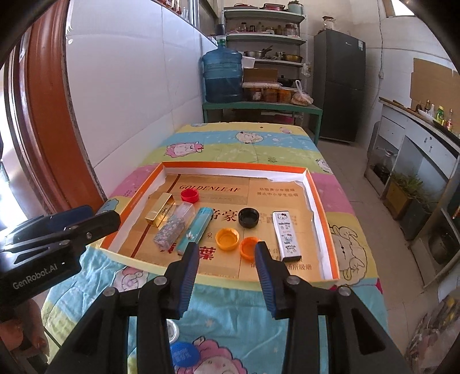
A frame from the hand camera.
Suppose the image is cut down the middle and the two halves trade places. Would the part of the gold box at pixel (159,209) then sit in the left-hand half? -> no
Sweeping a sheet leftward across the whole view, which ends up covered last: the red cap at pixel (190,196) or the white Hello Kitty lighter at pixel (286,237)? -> the red cap
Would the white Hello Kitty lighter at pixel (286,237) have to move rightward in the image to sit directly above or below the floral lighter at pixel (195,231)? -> no
